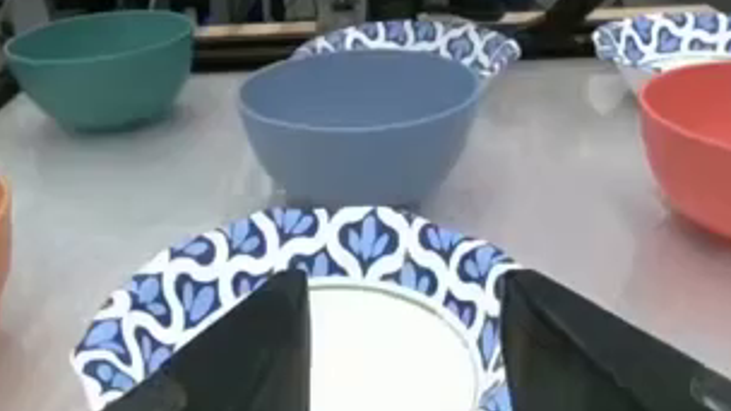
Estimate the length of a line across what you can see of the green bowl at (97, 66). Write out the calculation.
Real span ≈ 13.1 cm
Edges: (17, 79), (190, 63)
Apparent span = √((190 - 17)² + (79 - 63)²) = 174 px
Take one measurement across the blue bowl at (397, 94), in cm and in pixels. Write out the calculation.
Real span ≈ 12.3 cm
Edges: (246, 128), (467, 128)
Apparent span = 467 - 246 = 221 px
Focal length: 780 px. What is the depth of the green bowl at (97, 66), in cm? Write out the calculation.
Depth = focal length × real span / apparent span = 780 × 13.1 / 174 = 58.7 cm
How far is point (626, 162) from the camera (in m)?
0.53
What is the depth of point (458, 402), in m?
0.32
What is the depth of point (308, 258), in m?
0.39
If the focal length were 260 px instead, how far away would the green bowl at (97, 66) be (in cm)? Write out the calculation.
Depth = focal length × real span / apparent span = 260 × 13.1 / 174 = 19.6 cm
